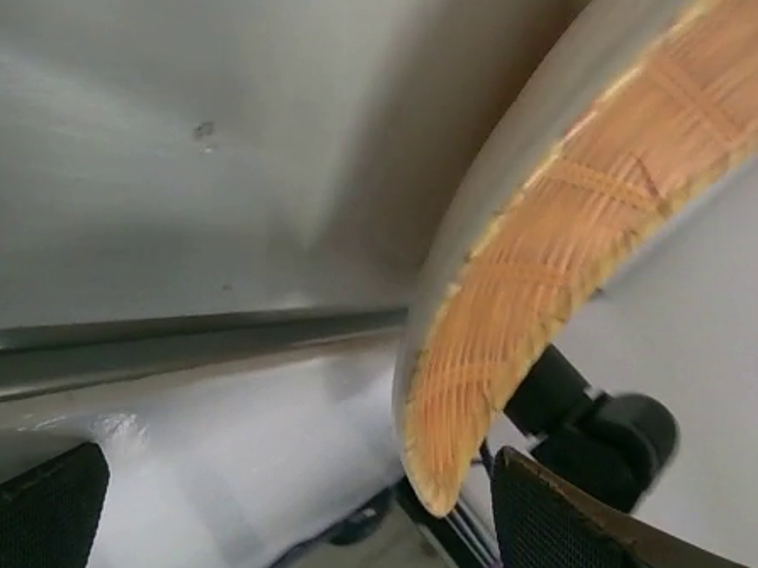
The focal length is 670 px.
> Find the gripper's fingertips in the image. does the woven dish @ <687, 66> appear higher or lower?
Higher.
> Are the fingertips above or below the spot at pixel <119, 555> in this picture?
Above.
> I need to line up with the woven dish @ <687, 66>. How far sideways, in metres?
Right by 0.124 metres.
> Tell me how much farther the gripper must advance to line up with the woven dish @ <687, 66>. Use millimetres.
Roughly 133 millimetres.
